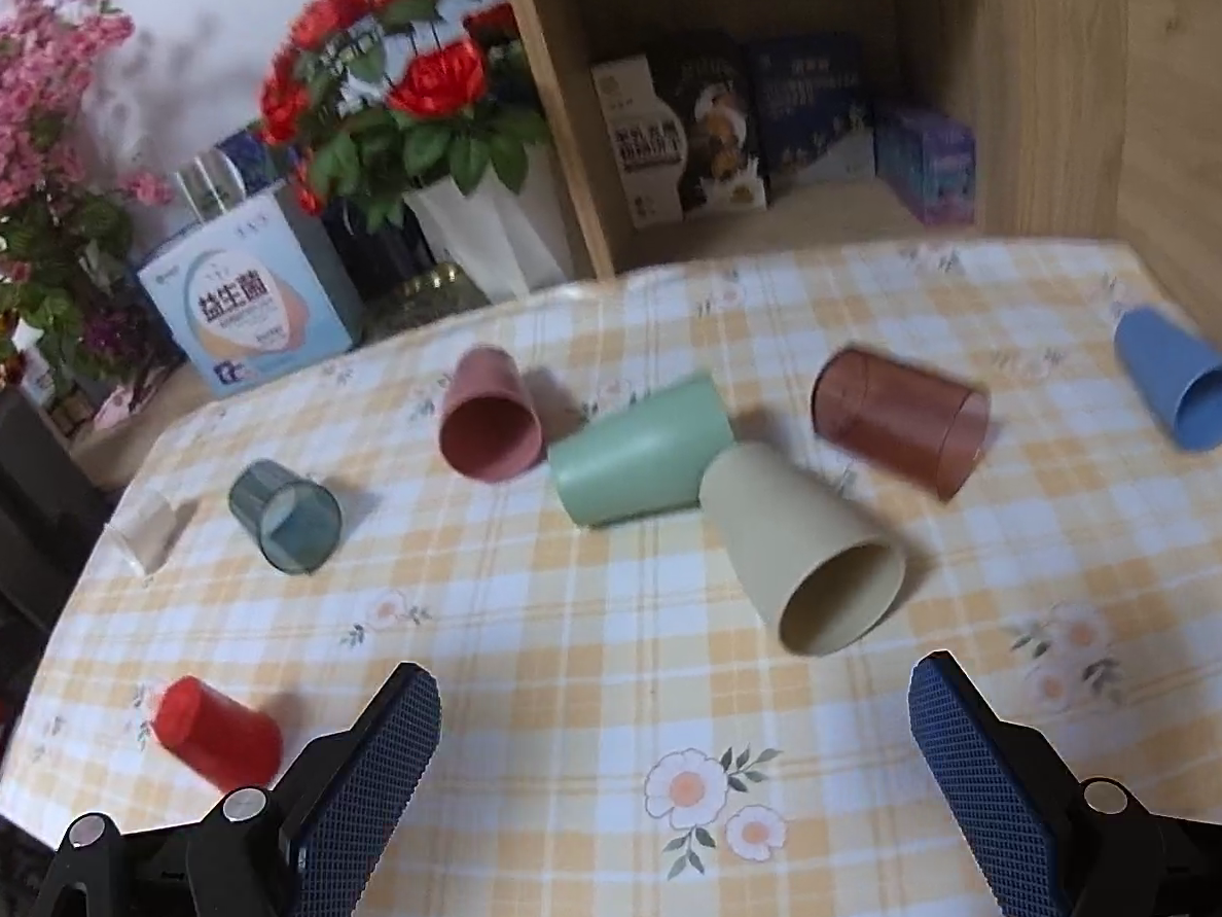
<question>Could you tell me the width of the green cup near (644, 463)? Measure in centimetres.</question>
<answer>6.7 centimetres</answer>
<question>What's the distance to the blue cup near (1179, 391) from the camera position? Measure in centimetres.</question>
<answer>30.4 centimetres</answer>
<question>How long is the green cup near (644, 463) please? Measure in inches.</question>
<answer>4.1 inches</answer>
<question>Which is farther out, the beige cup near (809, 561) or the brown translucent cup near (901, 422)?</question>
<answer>The brown translucent cup</answer>
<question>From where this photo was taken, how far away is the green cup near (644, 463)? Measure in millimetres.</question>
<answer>353 millimetres</answer>
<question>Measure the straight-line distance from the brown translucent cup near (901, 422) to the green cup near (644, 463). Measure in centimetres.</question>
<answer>14.4 centimetres</answer>
